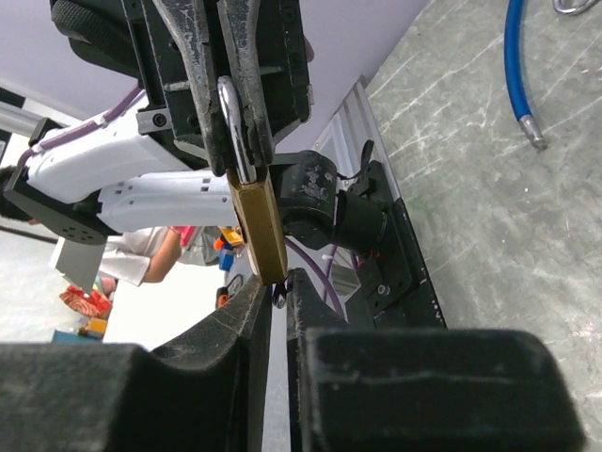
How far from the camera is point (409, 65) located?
1.788 ft

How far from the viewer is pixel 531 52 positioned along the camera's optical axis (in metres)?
0.365

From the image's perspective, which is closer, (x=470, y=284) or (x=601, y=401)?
(x=601, y=401)

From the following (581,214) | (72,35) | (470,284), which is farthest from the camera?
(470,284)

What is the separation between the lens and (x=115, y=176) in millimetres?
373

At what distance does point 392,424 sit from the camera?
30 mm

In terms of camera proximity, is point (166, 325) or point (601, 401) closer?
point (601, 401)

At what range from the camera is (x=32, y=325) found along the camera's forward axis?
252.5cm

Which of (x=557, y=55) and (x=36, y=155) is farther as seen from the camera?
(x=36, y=155)

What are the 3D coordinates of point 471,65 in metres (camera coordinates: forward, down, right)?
(0.433, -0.171, 0.182)

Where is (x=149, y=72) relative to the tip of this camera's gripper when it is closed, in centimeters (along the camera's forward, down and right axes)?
(3.0, -8.6, -6.0)

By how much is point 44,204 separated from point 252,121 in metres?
0.383

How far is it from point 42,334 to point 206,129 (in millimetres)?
2964

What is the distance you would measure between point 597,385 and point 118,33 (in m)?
0.348

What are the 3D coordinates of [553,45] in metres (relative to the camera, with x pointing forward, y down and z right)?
(0.346, -0.154, 0.216)

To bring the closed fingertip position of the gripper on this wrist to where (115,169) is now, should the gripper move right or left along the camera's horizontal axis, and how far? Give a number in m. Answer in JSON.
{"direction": "left", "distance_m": 0.159}

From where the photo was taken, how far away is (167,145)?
319mm

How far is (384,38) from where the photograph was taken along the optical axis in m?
0.608

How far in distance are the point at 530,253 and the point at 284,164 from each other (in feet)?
0.771

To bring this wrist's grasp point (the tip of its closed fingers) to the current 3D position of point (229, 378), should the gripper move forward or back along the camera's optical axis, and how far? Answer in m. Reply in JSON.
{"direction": "back", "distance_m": 0.099}

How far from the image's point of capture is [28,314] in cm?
255.9

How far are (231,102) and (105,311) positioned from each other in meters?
2.851

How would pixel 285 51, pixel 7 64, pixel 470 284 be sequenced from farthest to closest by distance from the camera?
pixel 7 64 > pixel 470 284 > pixel 285 51

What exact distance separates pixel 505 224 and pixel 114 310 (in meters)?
2.669

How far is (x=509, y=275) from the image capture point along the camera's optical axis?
31.9 cm

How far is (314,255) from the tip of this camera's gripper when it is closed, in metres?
0.458

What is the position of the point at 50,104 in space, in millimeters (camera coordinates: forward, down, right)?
(696, -209, -435)
